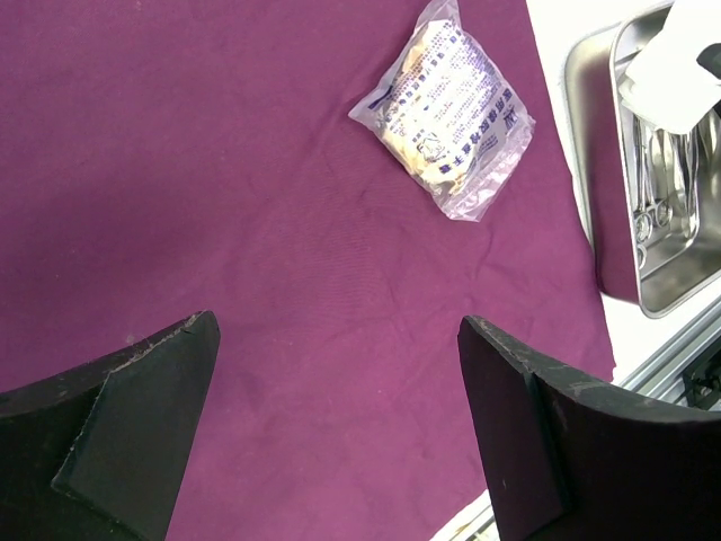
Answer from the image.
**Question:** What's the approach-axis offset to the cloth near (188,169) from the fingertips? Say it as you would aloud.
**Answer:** eleven centimetres

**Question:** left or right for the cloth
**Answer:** left

